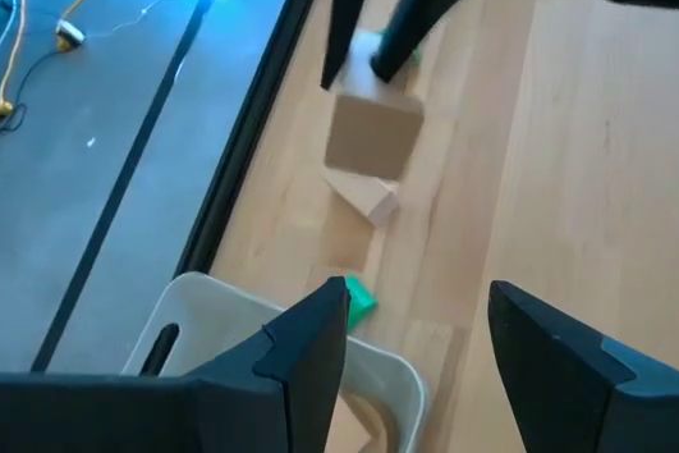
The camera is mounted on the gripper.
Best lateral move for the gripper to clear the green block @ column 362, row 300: right.
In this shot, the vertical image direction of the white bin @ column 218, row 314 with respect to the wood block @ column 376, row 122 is down.
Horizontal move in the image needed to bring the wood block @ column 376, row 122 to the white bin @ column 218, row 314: left.
